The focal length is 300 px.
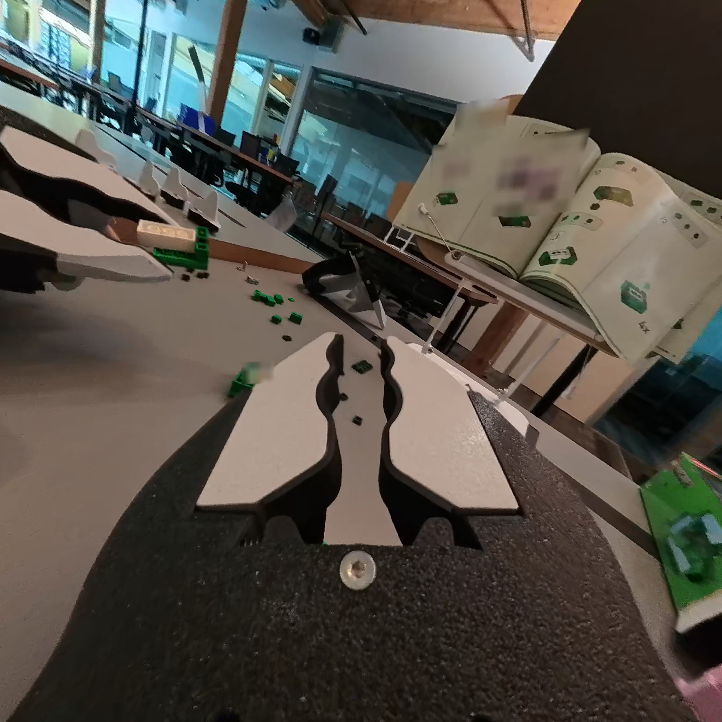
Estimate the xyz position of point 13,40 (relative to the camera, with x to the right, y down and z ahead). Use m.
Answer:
(-4.852, -4.474, 4.228)

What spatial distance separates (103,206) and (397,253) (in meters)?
1.700

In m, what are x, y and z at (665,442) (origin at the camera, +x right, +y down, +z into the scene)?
(3.019, 0.811, 3.004)

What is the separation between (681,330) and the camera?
33.7 cm

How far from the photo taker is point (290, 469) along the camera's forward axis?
7.0 centimetres

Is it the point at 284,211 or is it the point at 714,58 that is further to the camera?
the point at 284,211

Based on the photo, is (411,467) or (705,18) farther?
(705,18)

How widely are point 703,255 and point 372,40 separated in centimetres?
563.7

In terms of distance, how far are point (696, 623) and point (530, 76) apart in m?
4.575

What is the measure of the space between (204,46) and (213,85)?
1780 mm

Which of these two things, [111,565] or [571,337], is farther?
[571,337]

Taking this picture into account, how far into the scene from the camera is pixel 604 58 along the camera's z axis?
36.2cm

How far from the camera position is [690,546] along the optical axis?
27.8 cm

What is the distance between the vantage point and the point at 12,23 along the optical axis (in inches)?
169.16

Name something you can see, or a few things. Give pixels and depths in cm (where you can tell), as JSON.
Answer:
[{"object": "propped instruction booklet", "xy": [547, 218]}, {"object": "smooth grey bench", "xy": [117, 410], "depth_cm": 18.1}, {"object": "green-and-tan lego assembly", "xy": [178, 244], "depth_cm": 20.3}, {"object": "dark flat plate", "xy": [361, 366], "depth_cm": 37.4}]

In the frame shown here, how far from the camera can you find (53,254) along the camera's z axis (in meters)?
0.159

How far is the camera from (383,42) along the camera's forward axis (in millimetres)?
3990

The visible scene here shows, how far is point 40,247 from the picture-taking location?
157 mm
